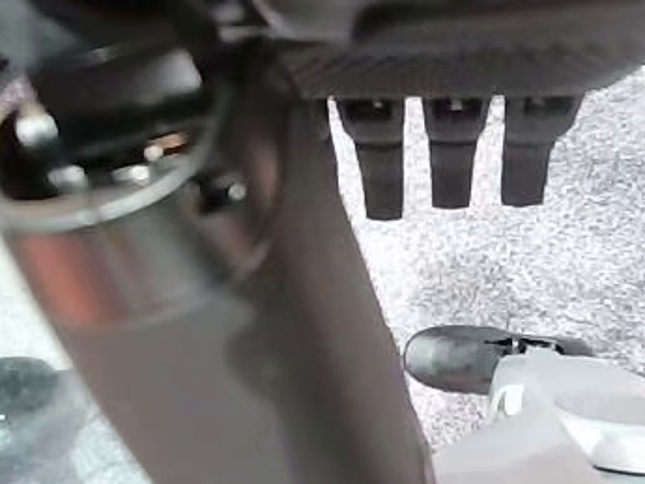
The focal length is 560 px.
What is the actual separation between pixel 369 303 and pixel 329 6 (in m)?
0.041

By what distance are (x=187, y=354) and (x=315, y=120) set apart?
0.032m

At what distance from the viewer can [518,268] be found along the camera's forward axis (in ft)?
1.937

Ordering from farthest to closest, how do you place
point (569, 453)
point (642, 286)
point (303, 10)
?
point (642, 286)
point (569, 453)
point (303, 10)

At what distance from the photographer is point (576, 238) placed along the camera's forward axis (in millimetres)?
578

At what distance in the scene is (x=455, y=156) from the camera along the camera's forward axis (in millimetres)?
138

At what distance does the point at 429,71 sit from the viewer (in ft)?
0.219

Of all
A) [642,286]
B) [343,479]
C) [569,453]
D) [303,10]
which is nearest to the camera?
[303,10]

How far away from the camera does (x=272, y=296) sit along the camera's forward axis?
6.5 cm

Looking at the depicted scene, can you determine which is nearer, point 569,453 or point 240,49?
point 240,49

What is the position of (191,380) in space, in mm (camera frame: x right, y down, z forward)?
(-15, 16, 67)

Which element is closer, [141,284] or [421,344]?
[141,284]

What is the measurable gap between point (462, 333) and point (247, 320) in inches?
21.46

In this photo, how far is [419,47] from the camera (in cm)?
5.9

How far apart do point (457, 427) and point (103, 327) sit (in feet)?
1.878

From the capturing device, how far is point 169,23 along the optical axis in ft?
0.184

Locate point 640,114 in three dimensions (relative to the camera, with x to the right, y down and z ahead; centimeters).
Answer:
(34.8, -14.1, 58.2)

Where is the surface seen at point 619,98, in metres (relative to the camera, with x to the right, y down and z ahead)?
(0.329, -0.161, 0.591)

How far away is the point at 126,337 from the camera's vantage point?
0.210 ft

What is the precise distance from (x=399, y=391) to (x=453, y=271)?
53.5 cm

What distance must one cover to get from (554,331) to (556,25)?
57.1 centimetres

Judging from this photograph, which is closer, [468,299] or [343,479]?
[343,479]

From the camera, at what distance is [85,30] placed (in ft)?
0.184
